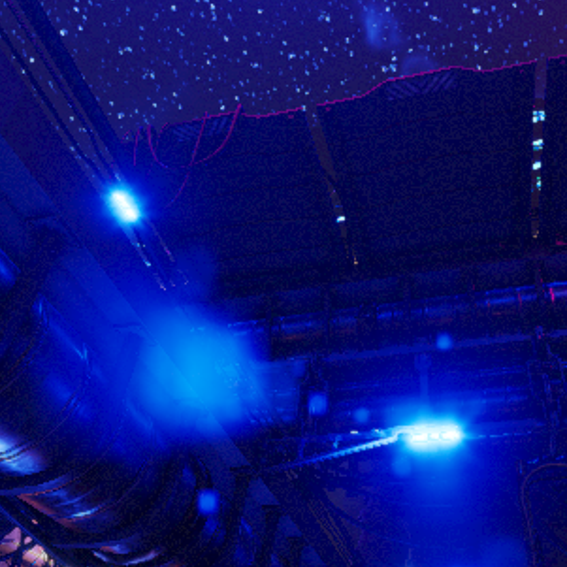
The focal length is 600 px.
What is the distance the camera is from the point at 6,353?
548 centimetres

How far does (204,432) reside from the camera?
28.3 ft

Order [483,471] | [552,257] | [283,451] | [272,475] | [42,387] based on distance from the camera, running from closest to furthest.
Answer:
[42,387] < [272,475] < [483,471] < [283,451] < [552,257]

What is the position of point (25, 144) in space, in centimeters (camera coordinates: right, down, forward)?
(-215, -109, 572)

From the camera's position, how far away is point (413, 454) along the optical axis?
1185 centimetres

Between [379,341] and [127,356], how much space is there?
28.0ft

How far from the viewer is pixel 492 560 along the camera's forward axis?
21.8m

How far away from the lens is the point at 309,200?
1434cm

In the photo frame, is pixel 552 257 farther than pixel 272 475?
Yes

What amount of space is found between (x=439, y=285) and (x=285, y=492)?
696cm

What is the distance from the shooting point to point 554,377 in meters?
12.9

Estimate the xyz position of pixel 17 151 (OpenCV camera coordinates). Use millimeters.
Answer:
(-2170, -1011, 5607)

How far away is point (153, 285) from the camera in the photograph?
7.37 m

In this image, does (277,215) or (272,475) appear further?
(277,215)

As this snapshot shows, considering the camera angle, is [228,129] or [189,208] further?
[189,208]

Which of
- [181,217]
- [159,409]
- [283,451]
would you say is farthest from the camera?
[181,217]

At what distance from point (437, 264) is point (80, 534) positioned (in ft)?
34.1

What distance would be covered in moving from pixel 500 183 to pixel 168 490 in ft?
32.4

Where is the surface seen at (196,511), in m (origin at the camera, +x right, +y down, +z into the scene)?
(-1.18, 3.11, 7.88)

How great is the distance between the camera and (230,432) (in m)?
8.72

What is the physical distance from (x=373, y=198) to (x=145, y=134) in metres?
4.92

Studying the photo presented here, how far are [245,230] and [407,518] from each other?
15290 millimetres

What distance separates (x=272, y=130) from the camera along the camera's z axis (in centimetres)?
1320
